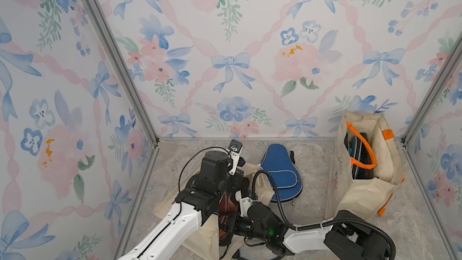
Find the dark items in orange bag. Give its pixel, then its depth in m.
(358, 151), 0.932 m
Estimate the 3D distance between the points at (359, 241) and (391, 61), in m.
0.730
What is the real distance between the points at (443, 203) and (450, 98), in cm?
40.1
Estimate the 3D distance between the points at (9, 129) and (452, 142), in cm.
129.7
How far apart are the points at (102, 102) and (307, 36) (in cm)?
73.1
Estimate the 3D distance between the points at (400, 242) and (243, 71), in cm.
84.1
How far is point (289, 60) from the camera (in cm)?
97.6
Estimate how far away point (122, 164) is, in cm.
101.4
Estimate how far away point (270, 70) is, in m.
1.009
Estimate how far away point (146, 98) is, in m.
1.093
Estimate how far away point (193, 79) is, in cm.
103.3
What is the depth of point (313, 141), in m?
1.227
